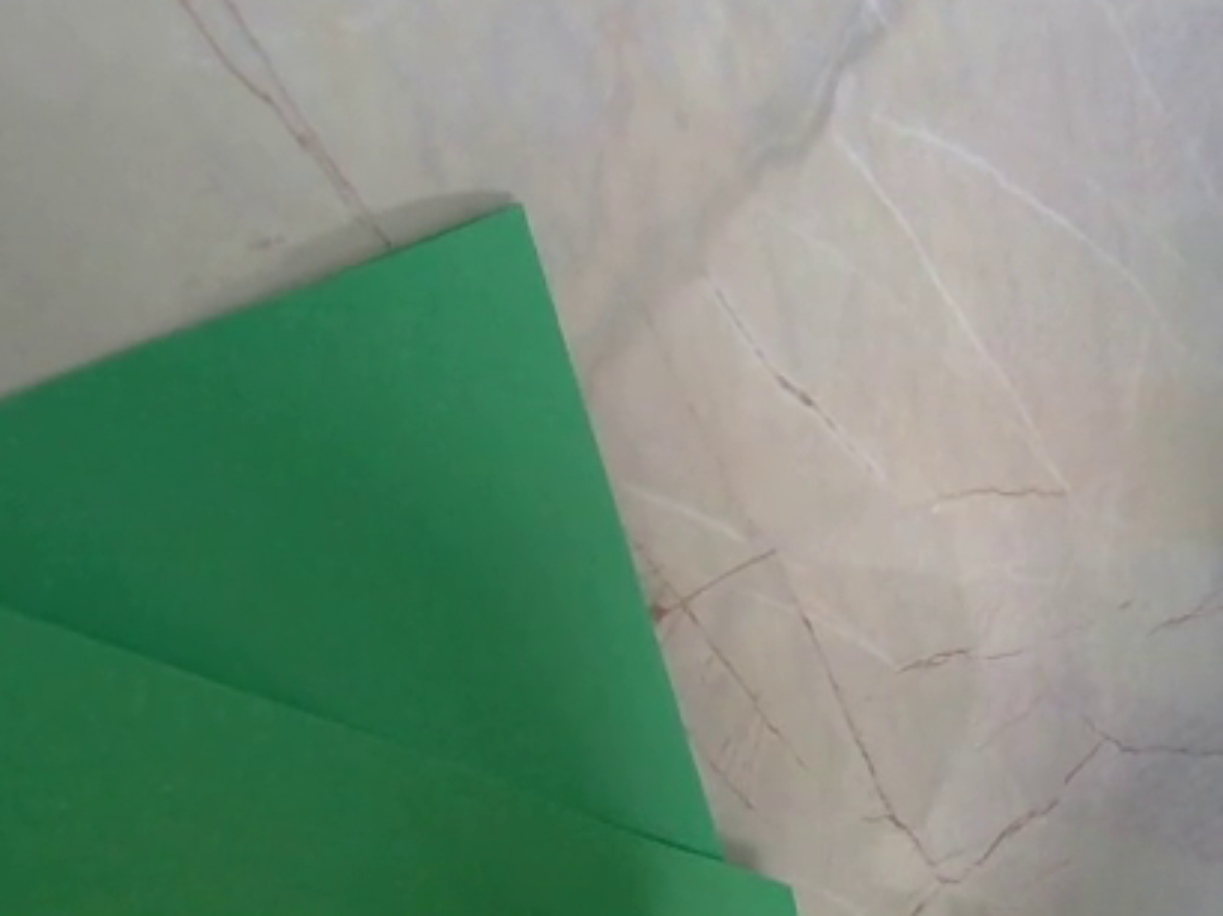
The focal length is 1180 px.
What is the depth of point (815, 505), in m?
0.105
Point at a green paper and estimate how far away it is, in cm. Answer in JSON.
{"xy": [332, 502], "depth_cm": 7.3}
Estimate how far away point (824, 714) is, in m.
0.111
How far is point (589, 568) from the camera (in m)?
0.087
